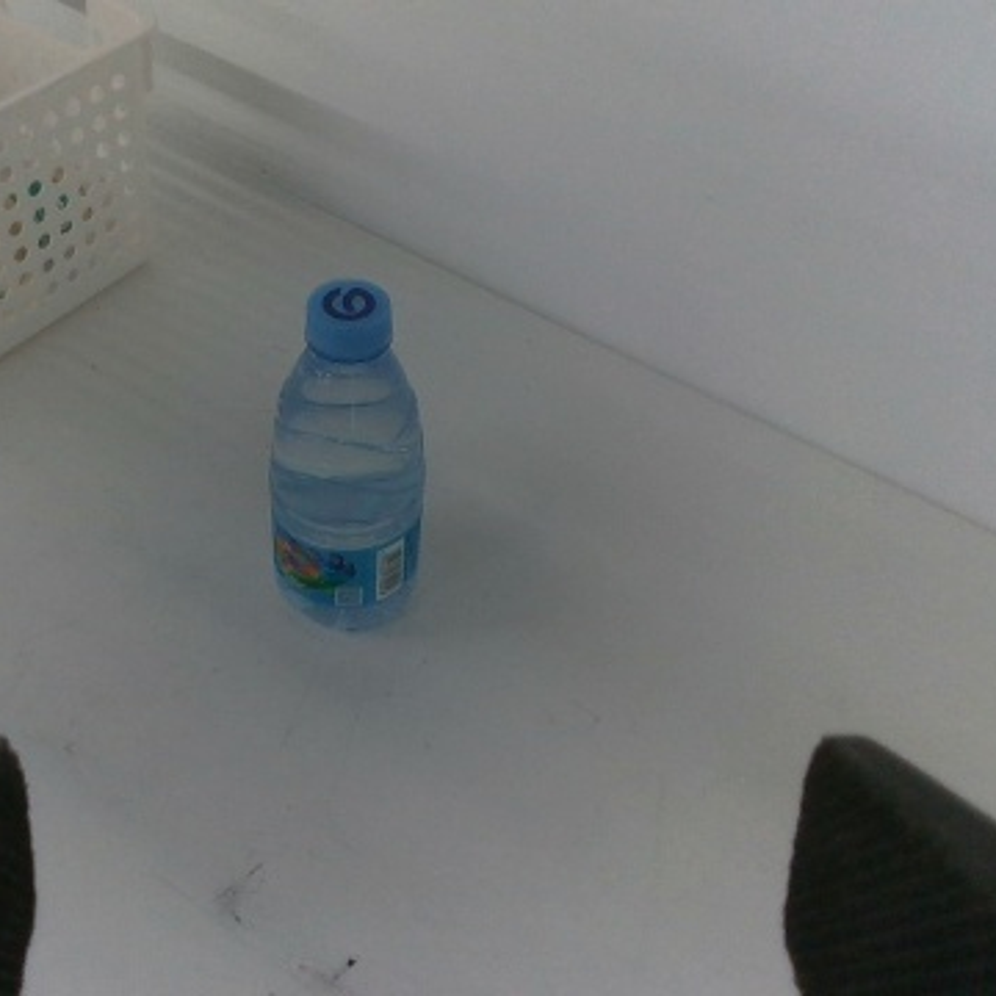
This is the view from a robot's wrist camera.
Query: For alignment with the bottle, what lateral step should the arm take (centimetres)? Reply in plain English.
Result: The sideways correction needed to align the end effector with the bottle is 0.6 cm to the left.
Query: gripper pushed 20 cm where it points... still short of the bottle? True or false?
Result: True.
